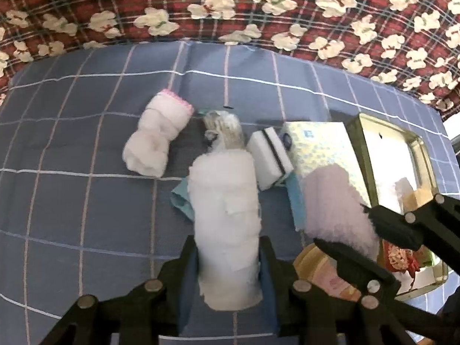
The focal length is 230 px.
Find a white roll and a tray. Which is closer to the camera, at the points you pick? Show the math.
White roll: pixel (221, 184), depth: about 10.5 cm
Tray: pixel (394, 162), depth: about 33.8 cm
Depths: 10.5 < 33.8
Closer to the camera: white roll
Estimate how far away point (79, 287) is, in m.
0.20
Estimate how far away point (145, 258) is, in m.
0.23
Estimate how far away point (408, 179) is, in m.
0.33
